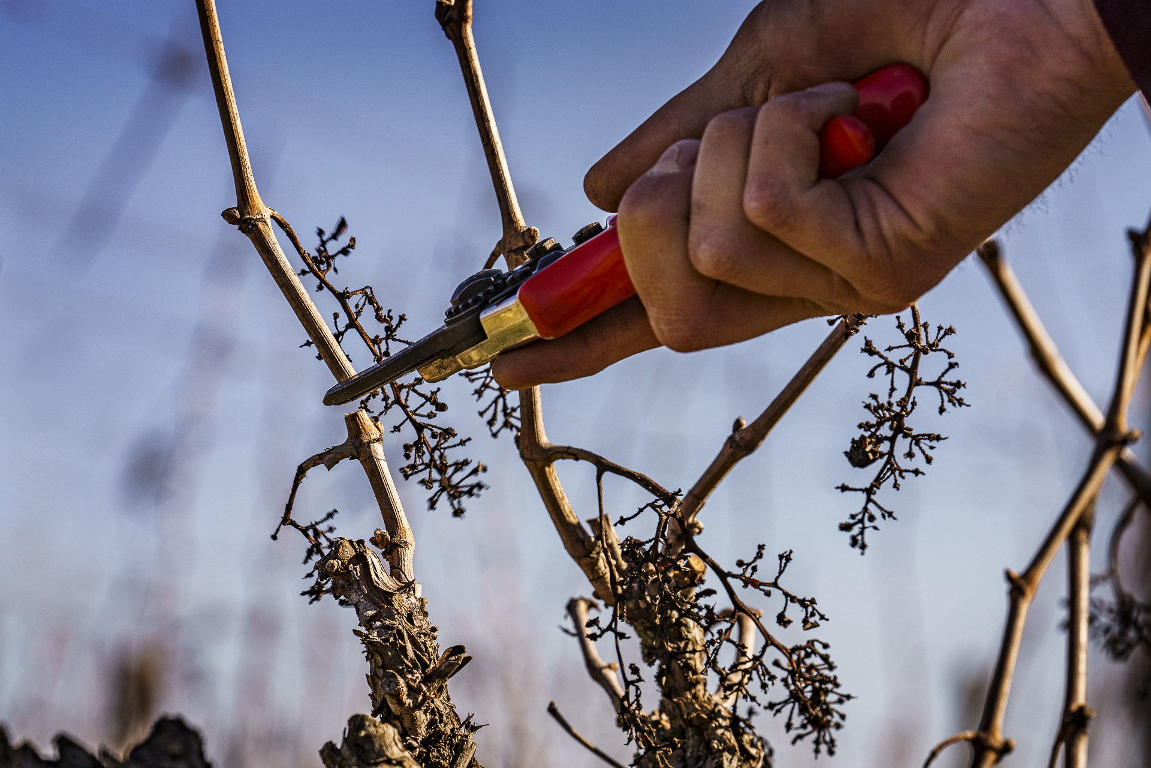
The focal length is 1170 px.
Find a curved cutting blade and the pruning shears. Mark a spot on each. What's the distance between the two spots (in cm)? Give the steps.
Curved cutting blade: at (411, 358), depth ≈ 35.1 cm
Pruning shears: at (600, 263), depth ≈ 33.4 cm
Offset across the image ≈ 6.3 cm
Depth offset = 35.1 − 33.4 = 1.7 cm
Total distance = √(offset across the image² + depth offset²) = √(6.3² + 1.7²) = 6.5 cm
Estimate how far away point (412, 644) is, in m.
0.373
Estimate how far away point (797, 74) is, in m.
0.353
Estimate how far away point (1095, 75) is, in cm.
28.0
